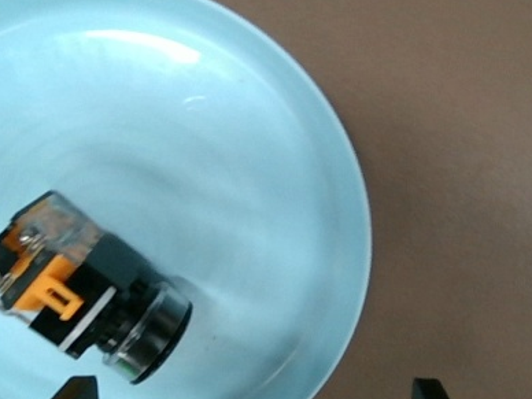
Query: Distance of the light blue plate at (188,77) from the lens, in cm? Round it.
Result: 18 cm
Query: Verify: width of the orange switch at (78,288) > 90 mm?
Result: no
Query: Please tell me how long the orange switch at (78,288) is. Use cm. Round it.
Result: 7 cm
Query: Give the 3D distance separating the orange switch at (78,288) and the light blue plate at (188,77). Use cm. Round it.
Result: 8 cm
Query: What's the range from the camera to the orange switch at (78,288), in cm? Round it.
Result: 17 cm
